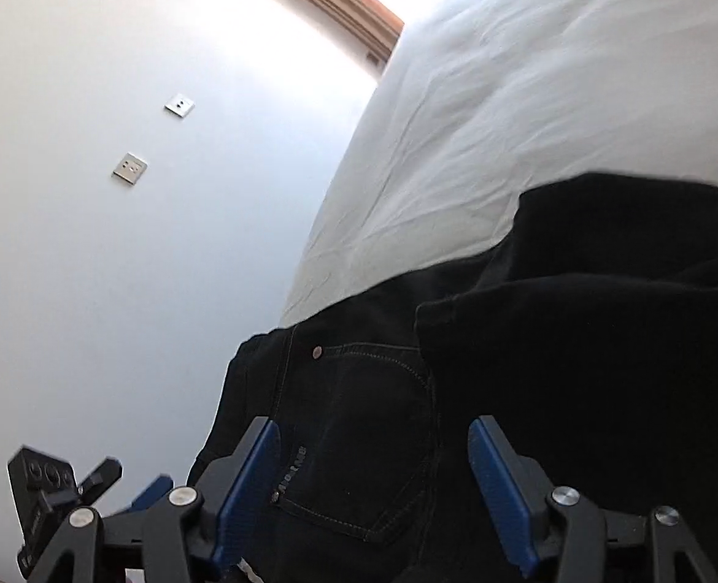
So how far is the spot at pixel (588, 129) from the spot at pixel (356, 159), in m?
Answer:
The distance is about 0.328 metres.
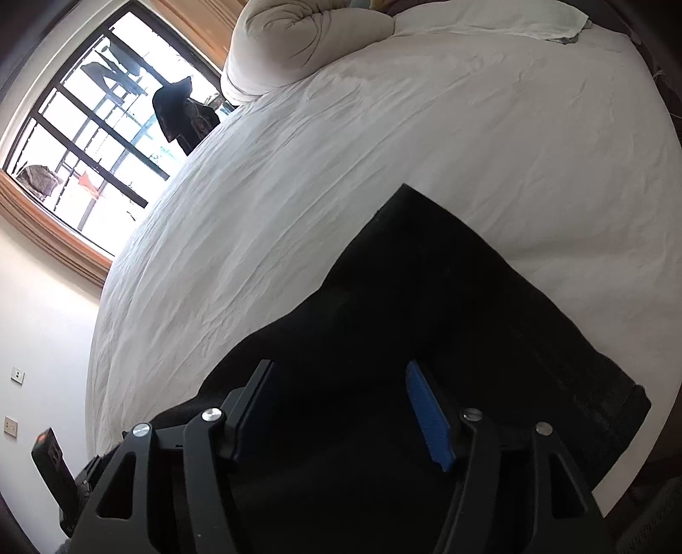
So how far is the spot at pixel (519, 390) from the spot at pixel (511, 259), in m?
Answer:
The distance is about 0.062 metres.
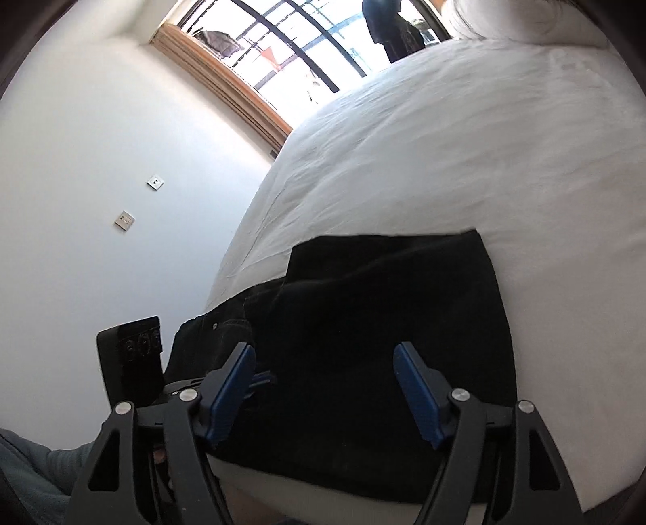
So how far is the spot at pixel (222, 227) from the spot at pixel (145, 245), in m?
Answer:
The distance is about 0.560 metres.
